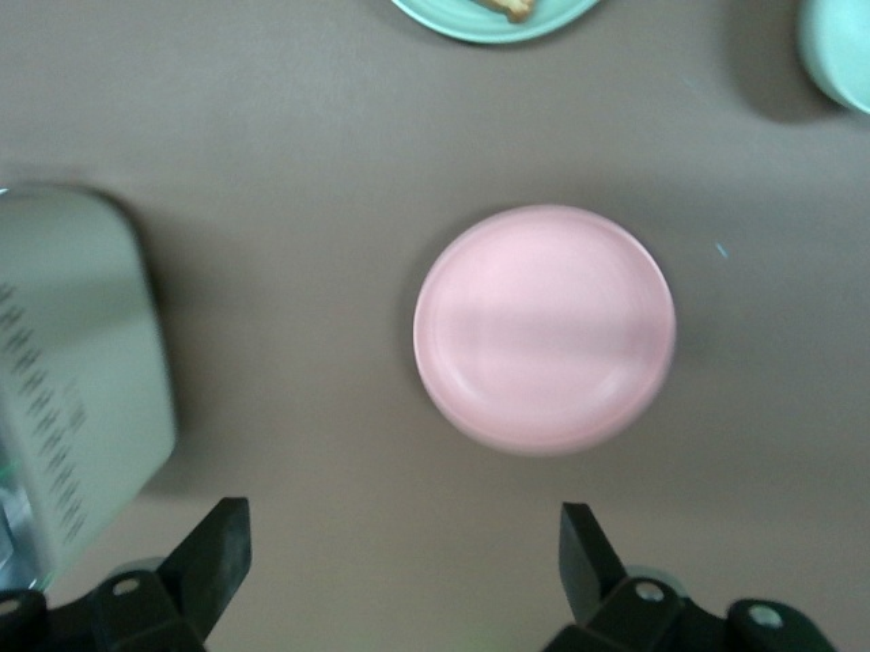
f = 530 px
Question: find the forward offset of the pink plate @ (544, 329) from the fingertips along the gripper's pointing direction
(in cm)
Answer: 27.2 centimetres

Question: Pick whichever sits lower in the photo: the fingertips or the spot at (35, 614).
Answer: The spot at (35, 614)

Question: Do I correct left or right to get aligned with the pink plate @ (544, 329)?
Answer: Right

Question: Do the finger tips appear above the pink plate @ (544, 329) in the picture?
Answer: No

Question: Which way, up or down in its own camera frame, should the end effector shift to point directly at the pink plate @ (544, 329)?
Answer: Up

